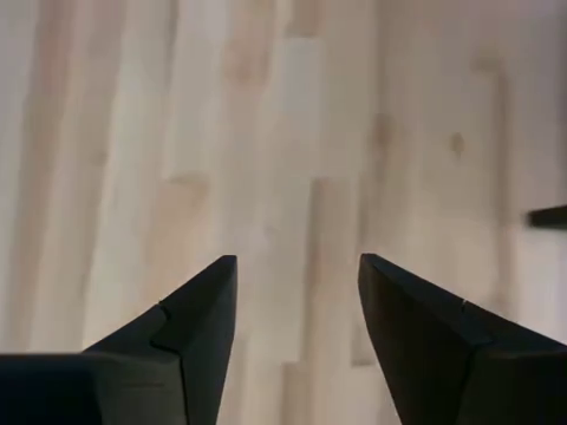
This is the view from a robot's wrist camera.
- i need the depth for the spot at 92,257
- 31.4 centimetres
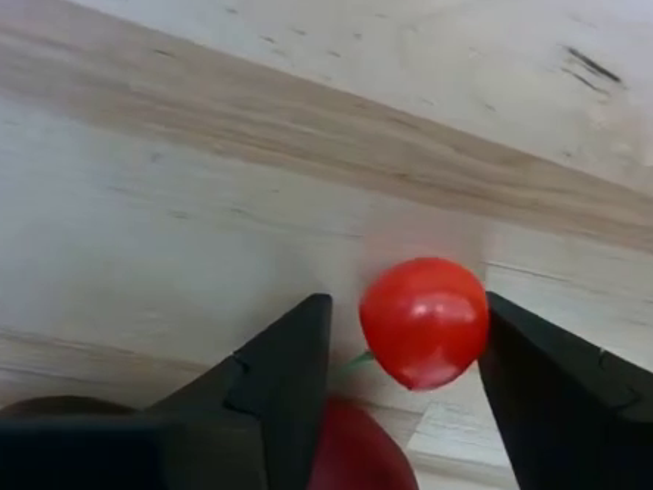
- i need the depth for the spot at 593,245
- 9.9 centimetres
